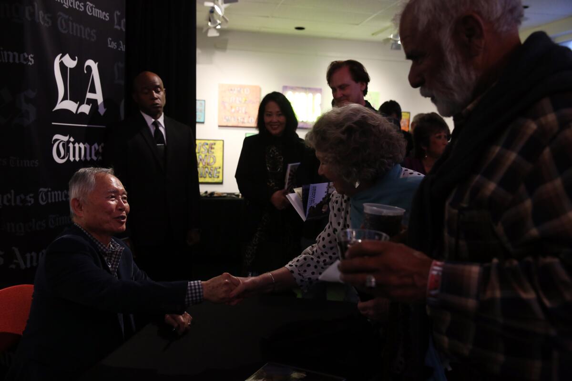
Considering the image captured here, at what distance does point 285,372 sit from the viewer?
119 cm

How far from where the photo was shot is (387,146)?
1735 millimetres

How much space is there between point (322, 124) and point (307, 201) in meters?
0.71

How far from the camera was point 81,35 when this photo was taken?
284 centimetres

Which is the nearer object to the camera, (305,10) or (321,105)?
(305,10)

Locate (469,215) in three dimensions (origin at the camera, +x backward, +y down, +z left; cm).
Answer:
(-89, 5, -37)

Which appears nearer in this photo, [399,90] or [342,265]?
[342,265]

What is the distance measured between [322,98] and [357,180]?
21.4ft

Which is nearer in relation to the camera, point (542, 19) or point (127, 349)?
point (127, 349)

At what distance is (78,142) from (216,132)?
4.93 m

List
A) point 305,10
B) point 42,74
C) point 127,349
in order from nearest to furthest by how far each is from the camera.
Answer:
point 127,349 < point 42,74 < point 305,10

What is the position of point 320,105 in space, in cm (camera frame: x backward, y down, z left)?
(-806, -157, -63)

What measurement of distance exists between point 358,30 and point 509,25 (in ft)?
22.9

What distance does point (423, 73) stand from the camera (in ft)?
3.38

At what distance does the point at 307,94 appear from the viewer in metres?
8.00

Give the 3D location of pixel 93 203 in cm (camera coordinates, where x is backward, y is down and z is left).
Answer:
(-180, 5, 79)

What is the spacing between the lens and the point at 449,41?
96 centimetres

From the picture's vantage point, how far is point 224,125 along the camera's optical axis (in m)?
7.73

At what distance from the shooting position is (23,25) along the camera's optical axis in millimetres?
2381

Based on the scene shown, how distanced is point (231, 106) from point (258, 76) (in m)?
0.72

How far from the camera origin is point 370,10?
20.9 feet

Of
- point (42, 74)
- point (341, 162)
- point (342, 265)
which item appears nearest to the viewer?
point (342, 265)

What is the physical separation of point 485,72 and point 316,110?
721 cm
